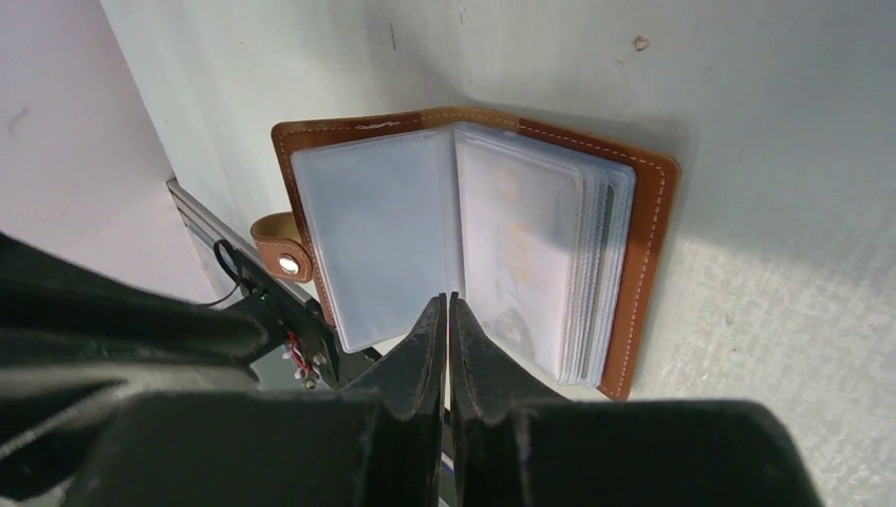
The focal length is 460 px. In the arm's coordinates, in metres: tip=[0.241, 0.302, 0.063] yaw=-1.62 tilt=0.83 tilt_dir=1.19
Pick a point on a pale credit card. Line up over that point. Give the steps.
Pale credit card: pixel (518, 254)
Where the gripper would land: (520, 255)
Offset right in the image ≈ -0.001 m
Offset up in the image ≈ 0.001 m
Image right, in the arm's axes = (cos(yaw), sin(yaw)) = (cos(-1.62), sin(-1.62)) = (-0.049, -0.999)
Image up, in the arm's axes = (-sin(yaw), cos(yaw)) = (0.999, -0.049)
Move = offset right × image right + offset up × image up = -0.001 × (-0.049, -0.999) + 0.001 × (0.999, -0.049) = (0.001, 0.001) m
Target = tip + move = (0.241, 0.302) + (0.001, 0.001) = (0.242, 0.303) m
Distance to move = √(0.001² + 0.001²) = 0.001 m
Lined up before the move (within 0.02 m)? 0.001 < 0.02, so yes
